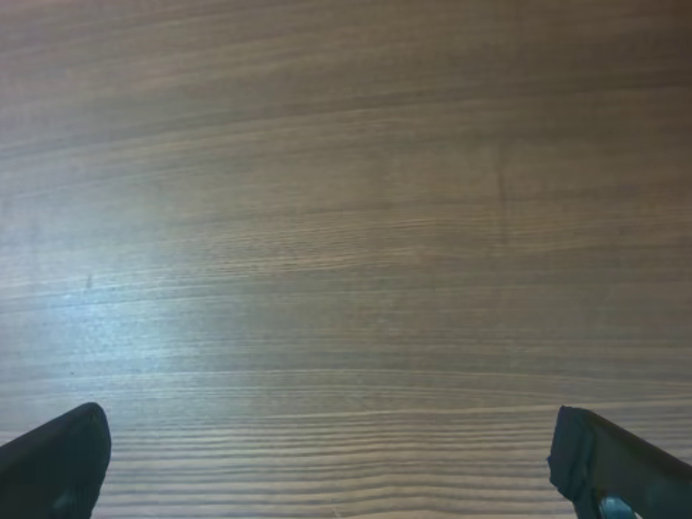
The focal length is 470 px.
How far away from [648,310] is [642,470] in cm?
34.3

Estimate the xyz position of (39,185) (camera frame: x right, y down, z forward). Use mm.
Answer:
(-310, -75, 463)

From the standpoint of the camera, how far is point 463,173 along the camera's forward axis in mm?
408

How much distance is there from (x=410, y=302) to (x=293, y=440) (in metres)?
0.145

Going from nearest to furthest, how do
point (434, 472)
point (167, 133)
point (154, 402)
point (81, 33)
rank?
point (434, 472), point (154, 402), point (167, 133), point (81, 33)

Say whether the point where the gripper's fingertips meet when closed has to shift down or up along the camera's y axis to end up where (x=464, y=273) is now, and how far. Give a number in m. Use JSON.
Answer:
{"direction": "up", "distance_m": 0.023}

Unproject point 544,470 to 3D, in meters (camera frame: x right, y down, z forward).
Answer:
(0.145, 0.154, 0.342)

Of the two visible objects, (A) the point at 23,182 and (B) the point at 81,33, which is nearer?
(A) the point at 23,182

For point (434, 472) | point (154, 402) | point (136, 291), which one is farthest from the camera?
point (136, 291)

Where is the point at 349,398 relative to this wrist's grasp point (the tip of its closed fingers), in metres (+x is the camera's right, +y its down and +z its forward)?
(0.004, 0.076, 0.278)

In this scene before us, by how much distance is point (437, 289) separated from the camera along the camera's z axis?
1.264 ft

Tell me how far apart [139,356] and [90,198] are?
16.8 cm

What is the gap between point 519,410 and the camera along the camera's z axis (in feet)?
1.162

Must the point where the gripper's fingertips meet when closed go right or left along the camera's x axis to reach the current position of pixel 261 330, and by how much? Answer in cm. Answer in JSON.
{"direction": "left", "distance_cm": 7.0}

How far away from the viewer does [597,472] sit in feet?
0.271

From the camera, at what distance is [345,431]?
0.367 metres

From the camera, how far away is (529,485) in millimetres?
341

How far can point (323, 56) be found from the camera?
1.501 feet

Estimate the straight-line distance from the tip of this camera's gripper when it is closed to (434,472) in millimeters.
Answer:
293

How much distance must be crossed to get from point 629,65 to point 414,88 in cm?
18.8

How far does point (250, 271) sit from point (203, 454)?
0.508 feet

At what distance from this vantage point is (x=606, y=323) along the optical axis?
0.361m

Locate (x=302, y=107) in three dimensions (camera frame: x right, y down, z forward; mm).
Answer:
(-42, -146, 446)

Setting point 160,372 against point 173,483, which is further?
point 160,372

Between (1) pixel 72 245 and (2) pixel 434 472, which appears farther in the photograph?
(1) pixel 72 245

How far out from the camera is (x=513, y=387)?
359 millimetres

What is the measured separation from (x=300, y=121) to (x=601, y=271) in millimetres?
292
